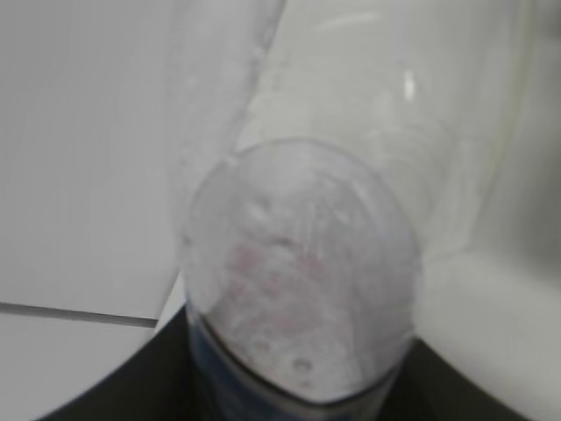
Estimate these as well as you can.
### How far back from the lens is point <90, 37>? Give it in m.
It's about 0.289 m away.

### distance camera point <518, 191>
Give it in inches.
Around 9.8 in.

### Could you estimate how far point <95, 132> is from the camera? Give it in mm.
It's 309 mm away.

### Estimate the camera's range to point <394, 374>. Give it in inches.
It's about 3.3 in away.

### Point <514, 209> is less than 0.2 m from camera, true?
No

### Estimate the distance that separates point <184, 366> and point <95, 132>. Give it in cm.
Roughly 26.7 cm in a straight line.

